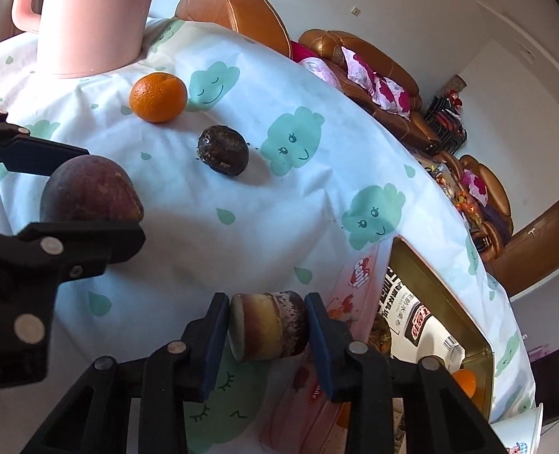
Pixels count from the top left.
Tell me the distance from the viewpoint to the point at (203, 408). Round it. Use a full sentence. From the viewpoint of this photo, the point at (203, 408) is 0.09 m away.
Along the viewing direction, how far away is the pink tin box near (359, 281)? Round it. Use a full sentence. The range from the camera to the pink tin box near (359, 281) is 0.14 m.
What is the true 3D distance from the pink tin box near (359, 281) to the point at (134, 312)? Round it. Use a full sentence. Measured point to point, the pink tin box near (359, 281) and the point at (134, 312) are 0.12 m apart.
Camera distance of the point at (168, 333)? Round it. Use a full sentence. Along the camera's viewing axis, the point at (168, 333) is 0.10 m out.
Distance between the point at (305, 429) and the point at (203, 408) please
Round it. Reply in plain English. Straight-line distance, the point at (305, 429) to the point at (203, 408): 0.05 m.
